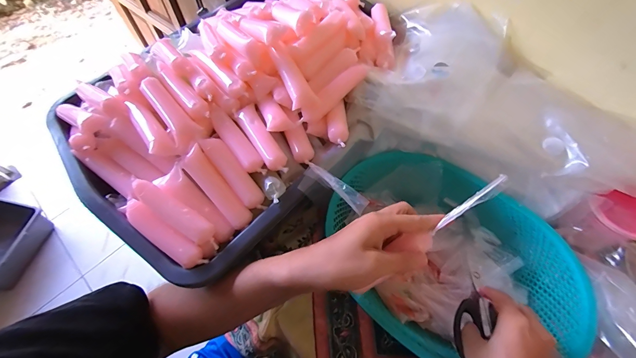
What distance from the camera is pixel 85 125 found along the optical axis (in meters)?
0.39

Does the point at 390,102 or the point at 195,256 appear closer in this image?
the point at 195,256

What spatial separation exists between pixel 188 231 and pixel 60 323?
0.13m

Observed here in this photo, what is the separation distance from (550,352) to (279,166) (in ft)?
1.02

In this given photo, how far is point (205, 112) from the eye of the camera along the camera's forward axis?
15.18 inches

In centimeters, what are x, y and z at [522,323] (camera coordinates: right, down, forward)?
(18.3, 12.9, 28.0)

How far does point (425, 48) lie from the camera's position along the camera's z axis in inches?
17.42

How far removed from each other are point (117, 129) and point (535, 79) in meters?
0.56

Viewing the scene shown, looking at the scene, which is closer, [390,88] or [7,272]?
[390,88]

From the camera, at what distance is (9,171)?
1.42 meters

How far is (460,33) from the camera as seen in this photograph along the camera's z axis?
1.425 ft

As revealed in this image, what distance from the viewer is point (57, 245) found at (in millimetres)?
1239

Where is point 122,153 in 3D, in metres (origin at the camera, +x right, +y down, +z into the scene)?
(-0.260, -0.034, 0.415)

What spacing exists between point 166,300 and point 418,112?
373 mm

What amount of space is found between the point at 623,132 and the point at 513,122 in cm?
12.6

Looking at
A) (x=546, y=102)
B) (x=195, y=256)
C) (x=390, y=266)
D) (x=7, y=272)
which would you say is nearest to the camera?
(x=390, y=266)

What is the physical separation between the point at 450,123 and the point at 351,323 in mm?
299

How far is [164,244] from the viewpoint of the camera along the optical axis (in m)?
0.33

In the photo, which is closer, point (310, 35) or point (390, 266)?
point (390, 266)

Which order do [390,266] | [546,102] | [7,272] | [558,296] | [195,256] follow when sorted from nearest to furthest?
[390,266]
[195,256]
[558,296]
[546,102]
[7,272]

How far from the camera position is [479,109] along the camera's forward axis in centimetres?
41.4

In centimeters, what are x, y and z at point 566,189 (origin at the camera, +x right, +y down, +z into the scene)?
(32.1, 1.4, 40.4)

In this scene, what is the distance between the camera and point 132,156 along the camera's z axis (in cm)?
41.7
